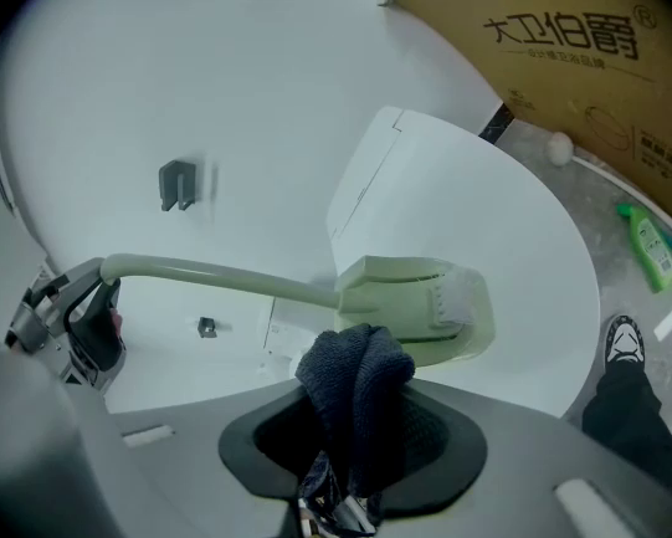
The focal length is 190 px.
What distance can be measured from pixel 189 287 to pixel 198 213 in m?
0.57

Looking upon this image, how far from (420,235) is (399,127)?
10.44 inches

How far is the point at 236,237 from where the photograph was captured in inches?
32.34

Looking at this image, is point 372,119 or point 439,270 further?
point 372,119

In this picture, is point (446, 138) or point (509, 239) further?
point (446, 138)

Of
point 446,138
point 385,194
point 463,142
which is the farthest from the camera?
point 385,194

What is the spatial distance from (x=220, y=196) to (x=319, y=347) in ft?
2.63

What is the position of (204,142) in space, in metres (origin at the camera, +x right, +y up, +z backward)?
(-0.453, 0.432, -0.514)

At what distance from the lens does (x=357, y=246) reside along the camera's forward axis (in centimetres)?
41.4

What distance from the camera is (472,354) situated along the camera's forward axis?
135mm

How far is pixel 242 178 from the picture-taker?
63.5 cm

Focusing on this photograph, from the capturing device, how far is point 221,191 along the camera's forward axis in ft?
2.16

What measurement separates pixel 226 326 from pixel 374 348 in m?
1.65

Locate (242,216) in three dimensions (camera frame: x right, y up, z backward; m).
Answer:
(-0.394, 0.221, -0.750)

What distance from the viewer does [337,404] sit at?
7.4 centimetres

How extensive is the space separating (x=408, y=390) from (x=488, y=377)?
0.13 m

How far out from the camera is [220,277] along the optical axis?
116 mm

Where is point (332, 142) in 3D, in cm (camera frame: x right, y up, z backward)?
(-1.9, 43.0, -57.6)

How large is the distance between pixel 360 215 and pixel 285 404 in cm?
40.5

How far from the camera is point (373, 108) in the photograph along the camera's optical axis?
0.50 meters

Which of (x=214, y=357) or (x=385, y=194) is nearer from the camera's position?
(x=385, y=194)

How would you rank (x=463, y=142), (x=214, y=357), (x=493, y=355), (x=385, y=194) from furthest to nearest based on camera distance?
(x=214, y=357) → (x=385, y=194) → (x=463, y=142) → (x=493, y=355)

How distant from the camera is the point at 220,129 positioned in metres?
0.50
